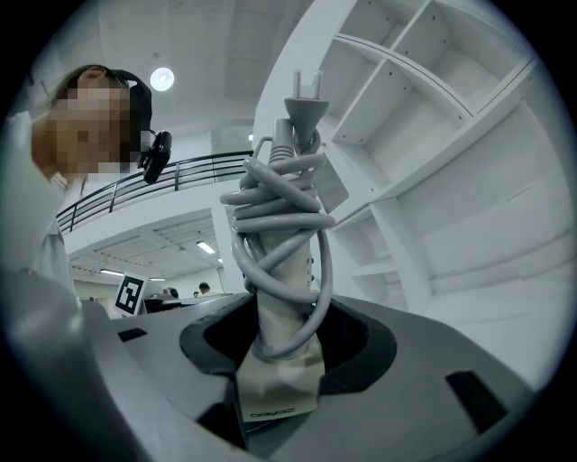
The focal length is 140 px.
Query: How much is the distance from the spot at pixel column 279, row 274 to the spot at pixel column 269, row 104? (Unit: cm) Roughly is fine.
Result: 207
Query: Is the spot at pixel column 365, row 137 or the spot at pixel column 210, row 276 the nearer one?
Result: spot at pixel column 365, row 137
Query: I'd like the distance from the camera to the spot at pixel column 194, row 144. (Unit: cm) Roughly is fine.
Result: 242
Query: Is the spot at pixel column 178, row 153 or the spot at pixel column 269, row 104 the nearer one?
Result: spot at pixel column 269, row 104
Query: Is the camera more than 200 cm away from the spot at pixel column 204, row 272? Reply YES or NO.
Result: YES.
Query: Please give distance of the spot at pixel column 178, row 153 from the spot at pixel column 365, row 137. (Unit: cm) Roughly is fine.
Result: 345
Query: Please tell me the depth of the spot at pixel column 279, row 274 as seen from the camera. (Unit: cm) Roughly is fine.
Result: 7
